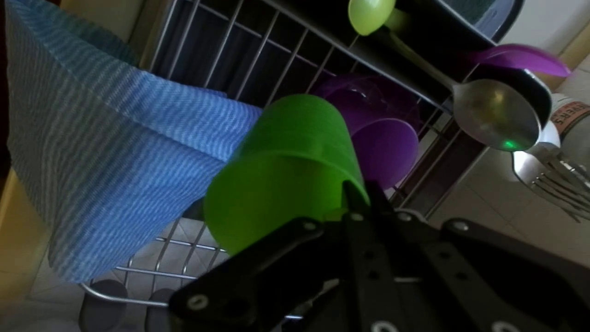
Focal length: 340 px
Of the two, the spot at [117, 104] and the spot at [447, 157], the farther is the spot at [447, 157].
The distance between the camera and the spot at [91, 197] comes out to 251 mm.
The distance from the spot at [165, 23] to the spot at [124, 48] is 76 mm.
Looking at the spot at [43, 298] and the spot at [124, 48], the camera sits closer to the spot at [124, 48].
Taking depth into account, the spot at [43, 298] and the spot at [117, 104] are 386 mm apart.
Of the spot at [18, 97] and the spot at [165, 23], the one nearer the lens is the spot at [165, 23].
